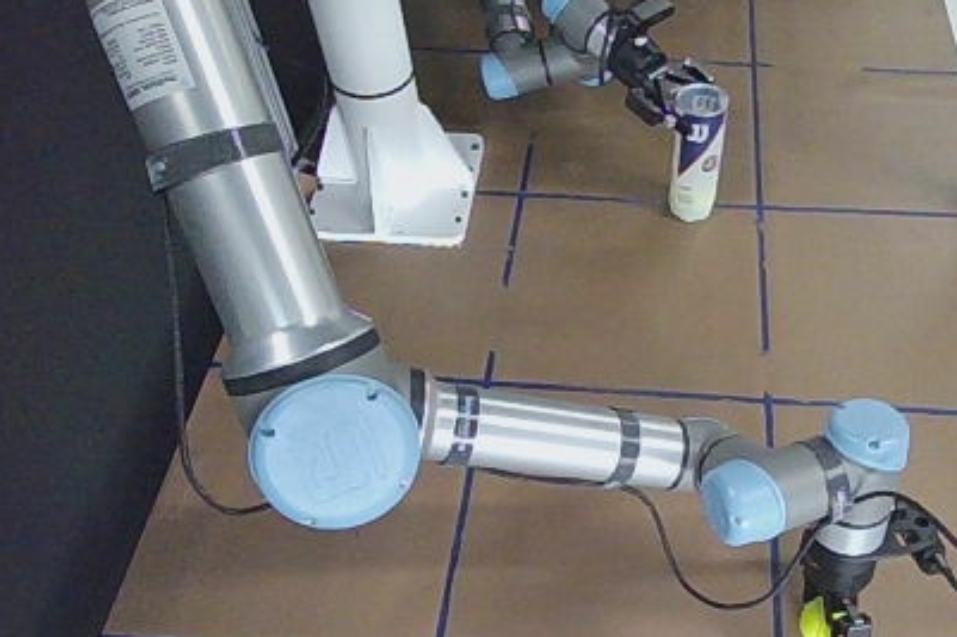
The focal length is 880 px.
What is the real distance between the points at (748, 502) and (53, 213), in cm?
84.9
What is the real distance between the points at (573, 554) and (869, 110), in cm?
103.9
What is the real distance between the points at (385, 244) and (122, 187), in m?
0.380
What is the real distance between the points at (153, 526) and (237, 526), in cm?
10.7
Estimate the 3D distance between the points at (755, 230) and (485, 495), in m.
0.638
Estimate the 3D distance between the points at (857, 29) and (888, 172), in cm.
43.9
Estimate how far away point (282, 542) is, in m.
1.111
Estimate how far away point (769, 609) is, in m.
1.059
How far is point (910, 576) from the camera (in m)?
1.084
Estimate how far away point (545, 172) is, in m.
1.512
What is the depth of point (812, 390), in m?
1.248
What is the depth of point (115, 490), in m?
1.218
